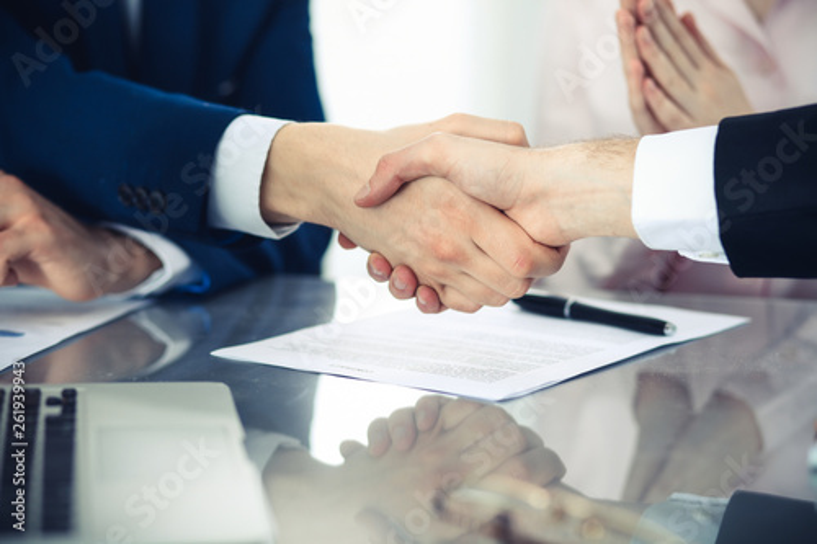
### Tell me how wide the black ballpoint pen is. Give it in cm. A rough figure will do.
Approximately 1 centimetre.

### Estimate the distance between the camera and the black ballpoint pen. Give it in cm. A rough figure will do.
Approximately 97 centimetres.

### I want to know how far the white dress shirt cuff at (677, 195) is from the black ballpoint pen at (593, 314). Give it in cm. A rough figure will do.
Approximately 13 centimetres.

